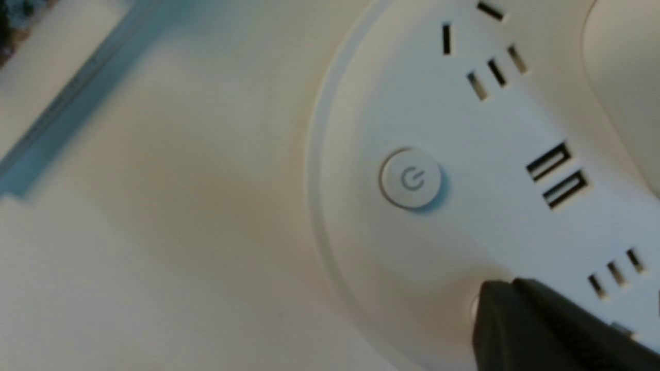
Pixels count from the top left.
In this image, the depth of the power button @ (410,178) is roughly 0.12 metres.
Of the point at (105,280) and the point at (308,172), the more remote from the camera is the point at (105,280).
The range from the camera to the point at (176,77) is 0.14 metres.
The point at (533,218) is at a depth of 0.12 metres.
